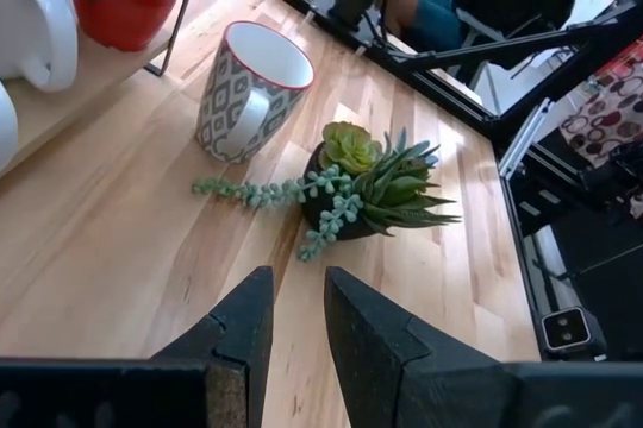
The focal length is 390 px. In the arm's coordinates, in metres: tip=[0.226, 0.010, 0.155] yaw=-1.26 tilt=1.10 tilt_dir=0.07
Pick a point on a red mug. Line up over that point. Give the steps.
Red mug: pixel (120, 23)
Where the gripper would land: (163, 414)
Gap right in the image ≈ -0.099 m
Gap up in the image ≈ 0.263 m
Image right, in the arm's axes = (cos(yaw), sin(yaw)) = (cos(-1.26), sin(-1.26)) = (0.306, -0.952)
Image up, in the arm's axes = (-sin(yaw), cos(yaw)) = (0.952, 0.306)
Move = gap right × image right + gap up × image up = -0.099 × (0.306, -0.952) + 0.263 × (0.952, 0.306) = (0.220, 0.175) m
New position = tip + move = (0.226, 0.010) + (0.220, 0.175) = (0.446, 0.185) m
Length of the move = √(0.220² + 0.175²) = 0.281 m
Lined up before moving (within 0.02 m)? 0.281 ≥ 0.02, so no
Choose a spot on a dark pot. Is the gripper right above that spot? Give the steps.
Dark pot: pixel (354, 231)
Where the gripper would land: (163, 414)
Gap right in the image ≈ 0.132 m
Gap up in the image ≈ 0.152 m
Image right, in the arm's axes = (cos(yaw), sin(yaw)) = (cos(-1.26), sin(-1.26)) = (0.306, -0.952)
Image up, in the arm's axes = (-sin(yaw), cos(yaw)) = (0.952, 0.306)
Move = gap right × image right + gap up × image up = 0.132 × (0.306, -0.952) + 0.152 × (0.952, 0.306) = (0.185, -0.079) m
New position = tip + move = (0.226, 0.010) + (0.185, -0.079) = (0.411, -0.069) m
Length of the move = √(0.185² + (-0.079)²) = 0.201 m
Lined up (within 0.02 m)? 0.201 ≥ 0.02, so no
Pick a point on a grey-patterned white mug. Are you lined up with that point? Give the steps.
Grey-patterned white mug: pixel (256, 106)
Where the gripper would land: (163, 414)
Gap right in the image ≈ 0.014 m
Gap up in the image ≈ 0.195 m
Image right, in the arm's axes = (cos(yaw), sin(yaw)) = (cos(-1.26), sin(-1.26)) = (0.306, -0.952)
Image up, in the arm's axes = (-sin(yaw), cos(yaw)) = (0.952, 0.306)
Move = gap right × image right + gap up × image up = 0.014 × (0.306, -0.952) + 0.195 × (0.952, 0.306) = (0.190, 0.046) m
New position = tip + move = (0.226, 0.010) + (0.190, 0.046) = (0.416, 0.056) m
Length of the move = √(0.190² + 0.046²) = 0.195 m
Lined up (within 0.02 m)? 0.195 ≥ 0.02, so no
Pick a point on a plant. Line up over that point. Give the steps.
Plant: pixel (351, 150)
Where the gripper would land: (163, 414)
Gap right in the image ≈ 0.113 m
Gap up in the image ≈ 0.212 m
Image right, in the arm's axes = (cos(yaw), sin(yaw)) = (cos(-1.26), sin(-1.26)) = (0.306, -0.952)
Image up, in the arm's axes = (-sin(yaw), cos(yaw)) = (0.952, 0.306)
Move = gap right × image right + gap up × image up = 0.113 × (0.306, -0.952) + 0.212 × (0.952, 0.306) = (0.236, -0.043) m
New position = tip + move = (0.226, 0.010) + (0.236, -0.043) = (0.462, -0.033) m
Length of the move = √(0.236² + (-0.043)²) = 0.240 m
Lined up before moving (within 0.02 m)? 0.240 ≥ 0.02, so no
